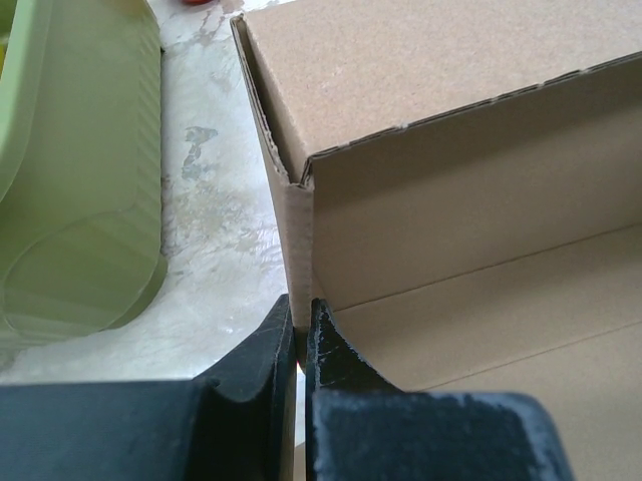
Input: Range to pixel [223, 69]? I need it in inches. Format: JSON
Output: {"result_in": 15.1}
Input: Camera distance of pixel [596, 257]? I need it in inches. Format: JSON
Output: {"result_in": 10.1}
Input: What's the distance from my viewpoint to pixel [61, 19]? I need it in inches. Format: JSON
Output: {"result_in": 8.5}
